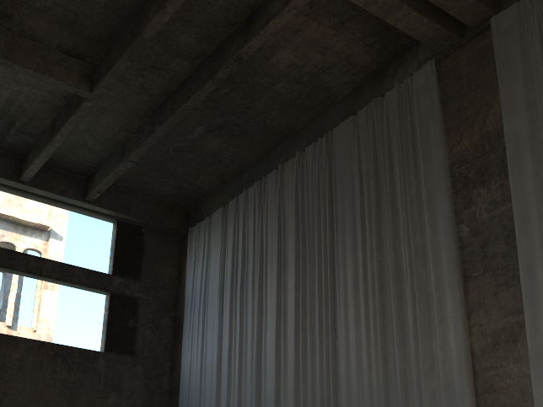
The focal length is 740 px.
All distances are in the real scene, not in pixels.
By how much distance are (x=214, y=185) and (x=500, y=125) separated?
25.8 ft

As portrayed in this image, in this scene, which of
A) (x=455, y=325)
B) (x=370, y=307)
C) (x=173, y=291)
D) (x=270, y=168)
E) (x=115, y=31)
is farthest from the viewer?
(x=173, y=291)

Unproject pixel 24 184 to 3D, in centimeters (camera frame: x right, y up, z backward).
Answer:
(-515, 38, -1572)

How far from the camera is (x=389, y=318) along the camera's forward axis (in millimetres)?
10888

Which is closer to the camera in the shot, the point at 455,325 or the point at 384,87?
the point at 455,325

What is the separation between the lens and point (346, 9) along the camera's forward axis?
38.9 ft

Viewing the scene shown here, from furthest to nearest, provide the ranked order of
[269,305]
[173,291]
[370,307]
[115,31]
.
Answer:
1. [173,291]
2. [269,305]
3. [115,31]
4. [370,307]

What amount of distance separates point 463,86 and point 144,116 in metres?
6.21

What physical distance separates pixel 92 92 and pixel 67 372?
581 centimetres

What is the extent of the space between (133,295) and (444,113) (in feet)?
27.6

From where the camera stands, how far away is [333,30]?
12.3 m

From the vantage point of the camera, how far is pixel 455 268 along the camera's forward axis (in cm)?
1009

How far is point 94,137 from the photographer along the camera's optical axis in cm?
1520

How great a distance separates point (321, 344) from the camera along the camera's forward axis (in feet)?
39.4

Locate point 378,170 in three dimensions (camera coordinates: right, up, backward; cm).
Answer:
(174, 53, -1218)

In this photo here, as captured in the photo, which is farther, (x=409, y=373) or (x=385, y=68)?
(x=385, y=68)

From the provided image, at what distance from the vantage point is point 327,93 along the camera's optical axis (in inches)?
542

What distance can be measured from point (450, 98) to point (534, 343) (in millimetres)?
4317

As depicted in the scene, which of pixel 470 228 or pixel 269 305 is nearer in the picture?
pixel 470 228

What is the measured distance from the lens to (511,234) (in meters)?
9.66

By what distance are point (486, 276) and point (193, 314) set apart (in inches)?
308

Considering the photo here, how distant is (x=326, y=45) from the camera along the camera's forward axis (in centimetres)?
1260

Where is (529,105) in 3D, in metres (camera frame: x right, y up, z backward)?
(3.40, 1.28, -9.87)
